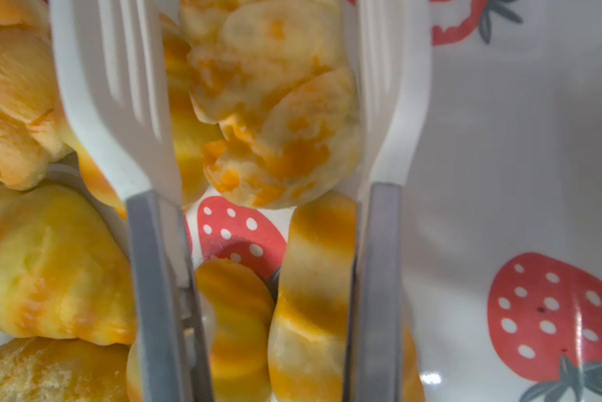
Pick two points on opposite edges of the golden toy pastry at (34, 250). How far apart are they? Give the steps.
Real size ≈ 7.5 cm
Edge pixels: (18, 337), (47, 181)
Size in the image = √((47 − 18)² + (337 − 181)²) = 159 px
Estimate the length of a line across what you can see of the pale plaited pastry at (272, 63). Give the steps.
Real size ≈ 5.3 cm
Edge pixels: (191, 75), (346, 53)
Size in the image = √((346 − 191)² + (75 − 53)²) = 157 px
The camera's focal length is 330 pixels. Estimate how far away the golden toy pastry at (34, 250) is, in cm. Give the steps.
Distance = focal length × real size / size in the image = 330 × 7.5 / 159 = 15.6 cm
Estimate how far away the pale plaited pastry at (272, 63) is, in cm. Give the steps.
Distance = focal length × real size / size in the image = 330 × 5.3 / 157 = 11.1 cm
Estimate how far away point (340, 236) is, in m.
0.124
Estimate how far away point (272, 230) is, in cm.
15.9
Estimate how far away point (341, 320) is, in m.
0.120
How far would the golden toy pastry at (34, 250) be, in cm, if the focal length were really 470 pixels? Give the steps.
Distance = focal length × real size / size in the image = 470 × 7.5 / 159 = 22.2 cm
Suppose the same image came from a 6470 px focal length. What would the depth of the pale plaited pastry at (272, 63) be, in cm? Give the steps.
Distance = focal length × real size / size in the image = 6470 × 5.3 / 157 = 218.4 cm
